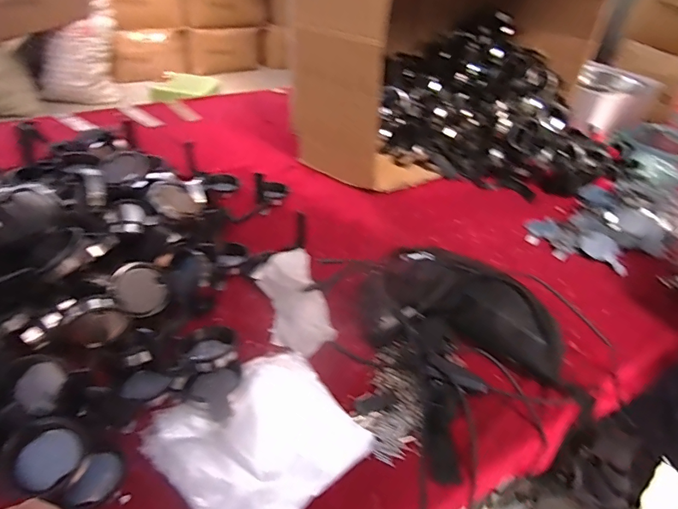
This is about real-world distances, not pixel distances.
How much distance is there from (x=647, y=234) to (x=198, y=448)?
83.1 centimetres

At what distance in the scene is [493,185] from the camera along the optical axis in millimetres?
955

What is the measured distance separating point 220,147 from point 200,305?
564 mm

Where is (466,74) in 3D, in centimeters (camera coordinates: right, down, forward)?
(34.5, -48.3, 119.5)

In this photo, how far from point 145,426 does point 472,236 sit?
629 mm

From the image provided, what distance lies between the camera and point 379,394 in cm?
52.8

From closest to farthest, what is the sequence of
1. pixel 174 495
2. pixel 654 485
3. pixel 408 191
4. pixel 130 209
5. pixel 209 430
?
pixel 174 495, pixel 209 430, pixel 130 209, pixel 408 191, pixel 654 485

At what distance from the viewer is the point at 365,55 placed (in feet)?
2.49

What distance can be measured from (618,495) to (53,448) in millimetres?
1063

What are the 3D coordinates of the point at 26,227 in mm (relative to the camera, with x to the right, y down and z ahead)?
(-394, -33, 557)

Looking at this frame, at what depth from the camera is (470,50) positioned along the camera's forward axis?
1.21m

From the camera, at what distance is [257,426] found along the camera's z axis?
1.561ft

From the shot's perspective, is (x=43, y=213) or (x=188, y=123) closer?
(x=43, y=213)

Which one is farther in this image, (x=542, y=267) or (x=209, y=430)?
(x=542, y=267)

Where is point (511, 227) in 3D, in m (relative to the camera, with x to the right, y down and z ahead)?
(0.335, -0.052, 0.846)

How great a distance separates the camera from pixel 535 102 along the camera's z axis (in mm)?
1037

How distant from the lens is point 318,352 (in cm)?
57.1

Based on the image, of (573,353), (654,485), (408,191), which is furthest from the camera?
(654,485)

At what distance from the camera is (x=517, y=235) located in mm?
826

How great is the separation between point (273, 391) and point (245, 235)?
37.4cm

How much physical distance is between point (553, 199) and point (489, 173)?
144 millimetres

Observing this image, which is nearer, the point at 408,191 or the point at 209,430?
the point at 209,430

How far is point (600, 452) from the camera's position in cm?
91.7
